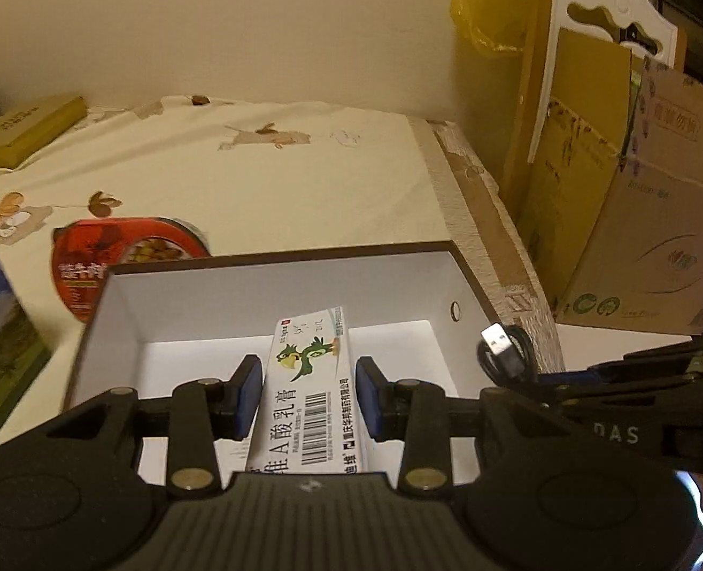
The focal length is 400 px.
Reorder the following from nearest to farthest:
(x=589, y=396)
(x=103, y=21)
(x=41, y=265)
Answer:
1. (x=589, y=396)
2. (x=41, y=265)
3. (x=103, y=21)

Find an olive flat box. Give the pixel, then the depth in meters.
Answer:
(20, 131), 0.703 meters

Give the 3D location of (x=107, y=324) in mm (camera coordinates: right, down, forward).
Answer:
(-218, 38, 310)

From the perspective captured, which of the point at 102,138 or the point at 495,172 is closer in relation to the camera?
the point at 102,138

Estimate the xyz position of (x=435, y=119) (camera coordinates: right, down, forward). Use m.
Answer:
(0.228, -0.431, 0.970)

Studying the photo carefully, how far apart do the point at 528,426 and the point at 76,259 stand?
45.5cm

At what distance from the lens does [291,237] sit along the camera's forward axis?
1.864 ft

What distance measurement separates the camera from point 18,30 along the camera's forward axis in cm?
72.0

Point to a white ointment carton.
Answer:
(309, 393)

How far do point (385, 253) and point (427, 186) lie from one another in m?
0.37

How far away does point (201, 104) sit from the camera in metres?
0.95

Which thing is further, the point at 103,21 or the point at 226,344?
the point at 103,21

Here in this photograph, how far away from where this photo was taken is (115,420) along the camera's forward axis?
0.246 ft

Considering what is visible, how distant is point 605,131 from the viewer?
0.40 metres

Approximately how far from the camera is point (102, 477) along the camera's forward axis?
0.173 feet

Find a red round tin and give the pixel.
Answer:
(119, 260)

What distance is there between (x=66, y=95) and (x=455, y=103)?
3.763 feet

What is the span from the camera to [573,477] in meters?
0.06

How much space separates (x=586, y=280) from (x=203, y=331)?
1.638ft

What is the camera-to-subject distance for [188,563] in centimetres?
4.1

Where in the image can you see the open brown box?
[279, 262]
